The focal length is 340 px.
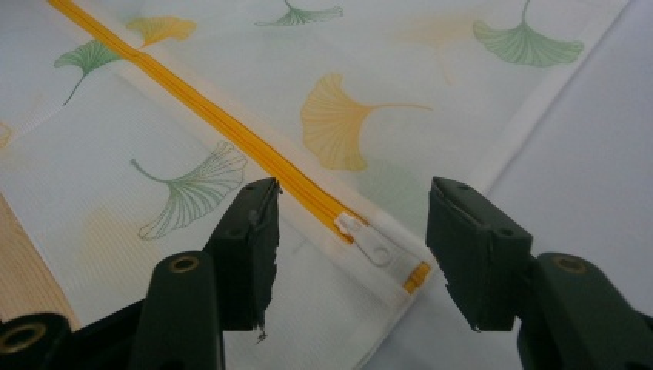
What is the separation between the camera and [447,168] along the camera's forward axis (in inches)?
5.69

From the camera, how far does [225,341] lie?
0.12 metres

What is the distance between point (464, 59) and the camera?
0.18 m

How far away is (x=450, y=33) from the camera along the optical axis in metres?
0.19

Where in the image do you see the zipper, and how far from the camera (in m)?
[224,122], 0.168 m

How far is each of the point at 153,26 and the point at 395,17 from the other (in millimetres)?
157

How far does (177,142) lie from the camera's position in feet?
0.54

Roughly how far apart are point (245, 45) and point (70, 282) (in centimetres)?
15.0

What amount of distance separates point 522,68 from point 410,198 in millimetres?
99

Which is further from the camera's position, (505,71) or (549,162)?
(505,71)

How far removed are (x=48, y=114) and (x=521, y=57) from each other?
10.26 inches

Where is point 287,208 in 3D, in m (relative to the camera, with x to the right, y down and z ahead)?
(-0.016, 0.010, 0.140)

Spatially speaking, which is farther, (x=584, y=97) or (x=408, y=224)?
(x=584, y=97)

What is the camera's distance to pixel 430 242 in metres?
0.09

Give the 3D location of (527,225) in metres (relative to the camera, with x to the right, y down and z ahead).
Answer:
(0.079, 0.016, 0.130)

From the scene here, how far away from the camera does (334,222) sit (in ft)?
0.44

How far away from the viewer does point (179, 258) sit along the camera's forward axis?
0.07 m

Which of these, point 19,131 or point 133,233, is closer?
point 133,233
